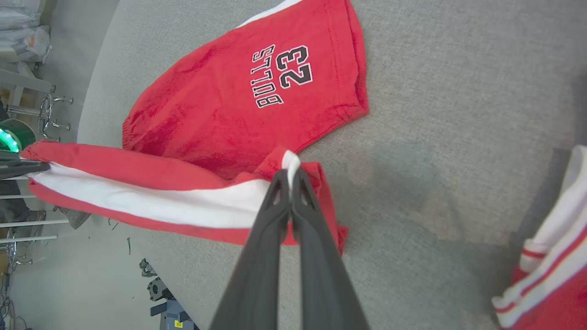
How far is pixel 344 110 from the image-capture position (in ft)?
0.650

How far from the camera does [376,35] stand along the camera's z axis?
0.202 m

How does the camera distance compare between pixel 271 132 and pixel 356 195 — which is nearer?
pixel 356 195

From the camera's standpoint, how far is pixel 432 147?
0.557 ft

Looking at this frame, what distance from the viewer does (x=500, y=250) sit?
0.474 feet

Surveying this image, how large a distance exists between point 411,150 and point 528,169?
0.073m

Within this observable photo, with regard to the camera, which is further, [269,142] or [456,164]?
[269,142]

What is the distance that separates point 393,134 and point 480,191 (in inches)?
2.81

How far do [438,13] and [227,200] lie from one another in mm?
226

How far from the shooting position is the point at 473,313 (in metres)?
0.147

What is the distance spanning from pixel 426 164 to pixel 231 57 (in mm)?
224

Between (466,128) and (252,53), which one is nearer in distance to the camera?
(466,128)

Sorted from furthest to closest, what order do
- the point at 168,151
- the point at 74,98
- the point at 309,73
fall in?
the point at 74,98
the point at 168,151
the point at 309,73

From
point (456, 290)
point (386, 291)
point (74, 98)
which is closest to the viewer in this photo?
point (456, 290)

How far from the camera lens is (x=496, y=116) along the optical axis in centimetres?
15.6

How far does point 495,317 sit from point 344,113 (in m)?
0.181

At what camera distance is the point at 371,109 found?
0.193m

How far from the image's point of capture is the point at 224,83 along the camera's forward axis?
0.250m

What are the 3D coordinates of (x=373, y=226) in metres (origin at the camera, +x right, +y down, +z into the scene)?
(0.065, 0.051, 0.181)

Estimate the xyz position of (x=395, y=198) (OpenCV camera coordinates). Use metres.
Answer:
(0.080, 0.028, 0.176)

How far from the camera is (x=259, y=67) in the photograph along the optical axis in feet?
0.773

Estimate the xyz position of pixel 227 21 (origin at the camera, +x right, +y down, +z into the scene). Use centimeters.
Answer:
(-8.5, -18.4, 29.1)

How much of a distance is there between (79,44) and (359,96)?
2282 millimetres
